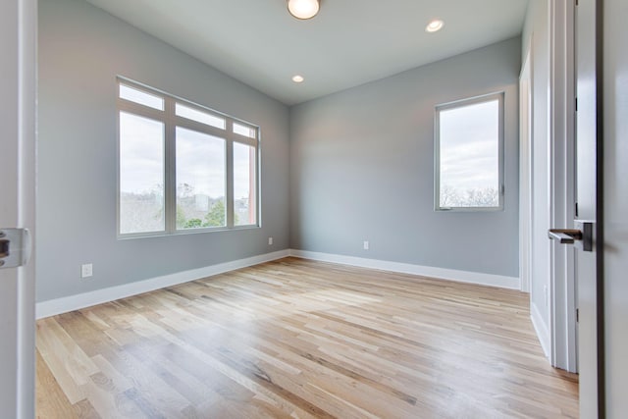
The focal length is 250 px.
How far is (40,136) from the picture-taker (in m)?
2.13

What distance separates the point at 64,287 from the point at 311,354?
232 centimetres

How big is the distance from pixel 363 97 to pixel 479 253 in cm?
276

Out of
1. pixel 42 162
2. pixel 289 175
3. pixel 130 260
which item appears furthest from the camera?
pixel 289 175

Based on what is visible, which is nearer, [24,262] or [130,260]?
[24,262]

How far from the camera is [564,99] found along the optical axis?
1.44 metres

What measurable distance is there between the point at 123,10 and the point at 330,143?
2.95 meters

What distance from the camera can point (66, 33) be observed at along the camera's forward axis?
7.43 feet

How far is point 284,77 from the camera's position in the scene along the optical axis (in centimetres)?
375

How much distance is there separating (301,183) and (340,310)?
2.80m

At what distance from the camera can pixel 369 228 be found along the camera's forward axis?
389 centimetres

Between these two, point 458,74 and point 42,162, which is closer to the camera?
point 42,162

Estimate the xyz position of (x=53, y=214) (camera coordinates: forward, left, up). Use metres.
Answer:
(2.20, 2.28, -0.04)

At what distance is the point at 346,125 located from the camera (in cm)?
414

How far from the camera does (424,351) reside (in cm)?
165

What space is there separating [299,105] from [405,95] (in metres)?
1.94

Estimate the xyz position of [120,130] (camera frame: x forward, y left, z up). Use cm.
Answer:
(264, 203, 83)

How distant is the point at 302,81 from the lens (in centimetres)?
390

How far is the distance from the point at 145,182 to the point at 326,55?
267 centimetres

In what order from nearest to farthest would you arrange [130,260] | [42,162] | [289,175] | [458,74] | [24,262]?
[24,262] → [42,162] → [130,260] → [458,74] → [289,175]

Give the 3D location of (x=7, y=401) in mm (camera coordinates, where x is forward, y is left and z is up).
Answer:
(375, 456, -286)

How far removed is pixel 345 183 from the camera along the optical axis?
4.14 m

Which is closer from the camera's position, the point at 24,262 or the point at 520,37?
the point at 24,262
